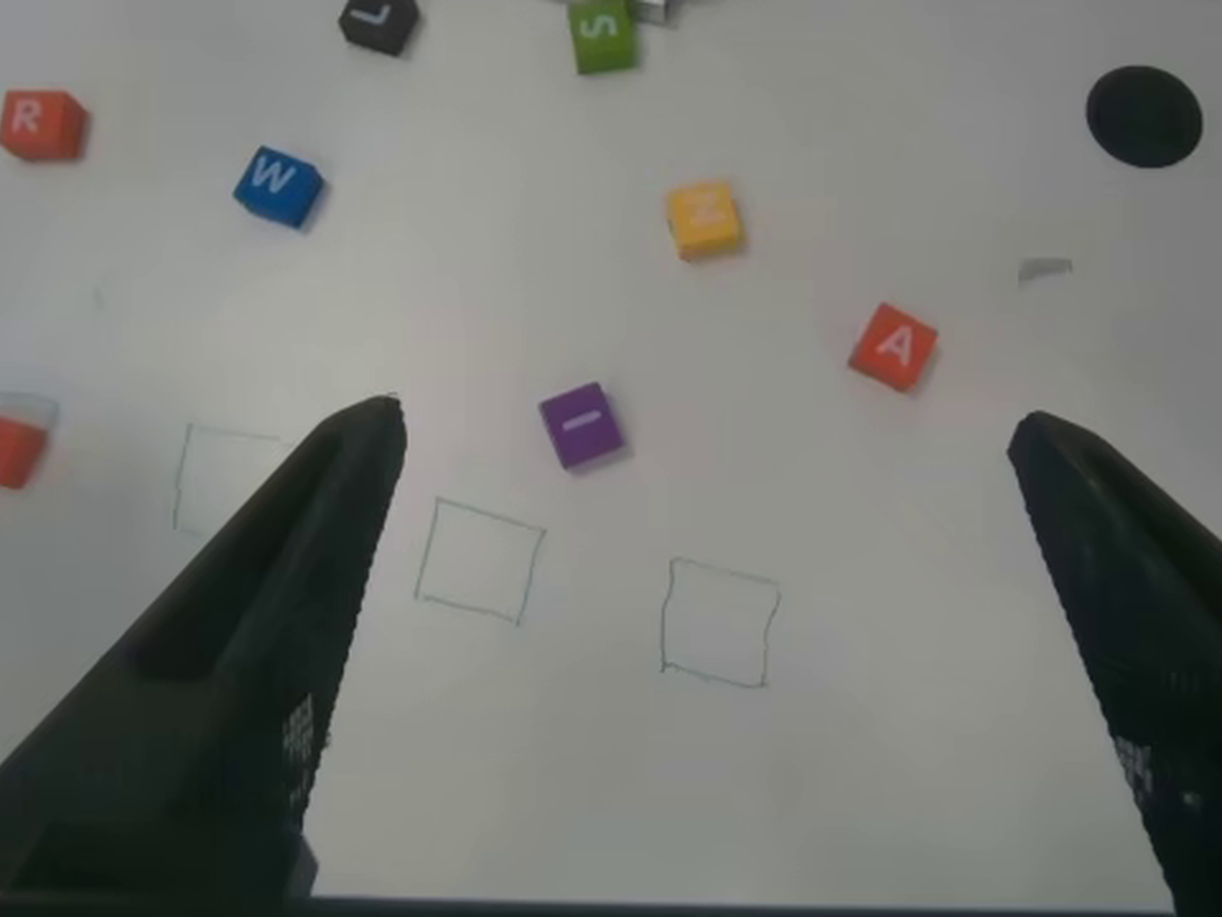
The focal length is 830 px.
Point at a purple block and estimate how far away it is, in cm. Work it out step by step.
Location: (579, 419)
Edge pixels: (569, 394), (595, 458)
Size in the image = sqrt((595 - 569)**2 + (458 - 394)**2) = 69 px
Real size ~ 3.1 cm
Depth = focal length * real size / size in the image = 830 * 3.1 / 69 = 37.3 cm
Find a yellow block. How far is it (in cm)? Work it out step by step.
Location: (703, 215)
Edge pixels: (670, 228), (737, 211)
Size in the image = sqrt((737 - 670)**2 + (228 - 211)**2) = 69 px
Real size ~ 3.3 cm
Depth = focal length * real size / size in the image = 830 * 3.3 / 69 = 39.7 cm
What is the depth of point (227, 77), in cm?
42.5
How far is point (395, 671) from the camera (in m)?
0.366
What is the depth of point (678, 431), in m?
0.387
